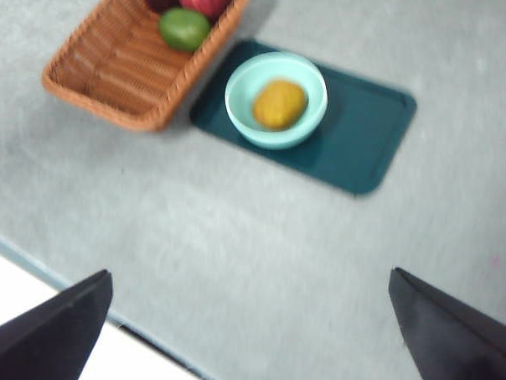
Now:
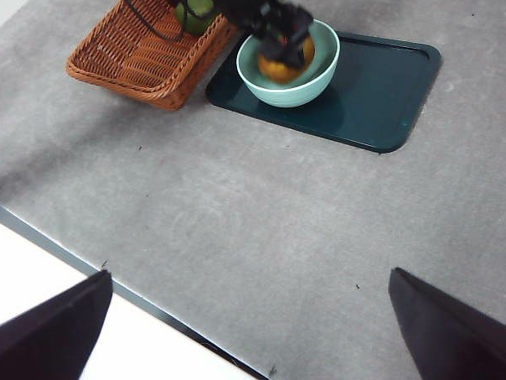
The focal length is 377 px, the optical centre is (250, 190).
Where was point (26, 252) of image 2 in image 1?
[8, 276]
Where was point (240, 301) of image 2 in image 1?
[225, 335]
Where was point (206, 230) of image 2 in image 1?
[192, 263]
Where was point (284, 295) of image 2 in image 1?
[265, 331]
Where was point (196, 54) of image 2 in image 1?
[184, 85]
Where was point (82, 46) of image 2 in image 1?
[58, 57]
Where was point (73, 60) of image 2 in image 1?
[49, 73]
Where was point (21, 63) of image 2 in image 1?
out of view
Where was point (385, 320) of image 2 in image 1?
[353, 358]
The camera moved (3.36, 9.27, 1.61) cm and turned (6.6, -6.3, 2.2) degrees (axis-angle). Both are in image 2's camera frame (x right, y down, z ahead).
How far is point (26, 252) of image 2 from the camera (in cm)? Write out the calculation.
Match in image 1: (8, 276)
Lens distortion: small
Without the rotation = (8, 276) rotated by (-6.6, 6.3, -2.2) degrees = (60, 325)
Parallax in y = 325 − 252 = 73 px
Pixels from centre = 325 − 190 = 135 px
Depth = (focal length × move down − pixels from centre × move ahead) / parallax = (377 × 9.27 − 135 × 1.61) / 73 = (3494.79 − 217.35) / 73 = 3277.44 / 73 = 44.9 cm
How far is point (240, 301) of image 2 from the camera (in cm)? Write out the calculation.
Match in image 1: (225, 335)
Lens distortion: small
Without the rotation = (225, 335) rotated by (-6.6, 6.3, -2.2) degrees = (273, 387)
Parallax in y = 387 − 301 = 86 px
Pixels from centre = 387 − 190 = 197 px
Depth = (focal length × move down − pixels from centre × move ahead) / parallax = (377 × 9.27 − 197 × 1.61) / 86 = (3494.79 − 317.17) / 86 = 3177.62 / 86 = 36.9 cm
